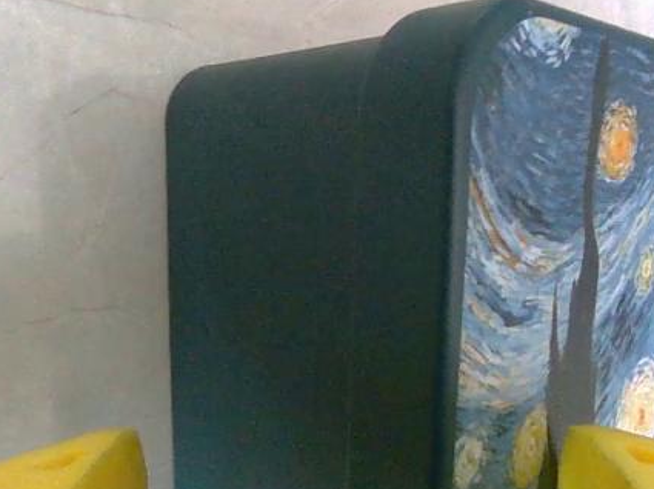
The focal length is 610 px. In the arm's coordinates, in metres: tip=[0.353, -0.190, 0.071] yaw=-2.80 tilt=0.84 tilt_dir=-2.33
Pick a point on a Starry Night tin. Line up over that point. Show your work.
Starry Night tin: pixel (488, 202)
Where the gripper would land: (350, 459)
Offset right in the picture ≈ 0.000 m
Offset up in the picture ≈ 0.040 m
Picture right, in the arm's axes = (cos(yaw), sin(yaw)) = (cos(-2.80), sin(-2.80)) = (-0.942, -0.335)
Picture up, in the arm's axes = (-sin(yaw), cos(yaw)) = (0.335, -0.942)
Move = offset right × picture right + offset up × picture up = 0.000 × (-0.942, -0.335) + 0.040 × (0.335, -0.942) = (0.013, -0.038) m
New position = tip + move = (0.353, -0.190) + (0.013, -0.038) = (0.366, -0.228) m
Length of the move = √(0.013² + (-0.038)²) = 0.040 m
Lined up before moving (within 0.02 m)? 0.040 ≥ 0.02, so no
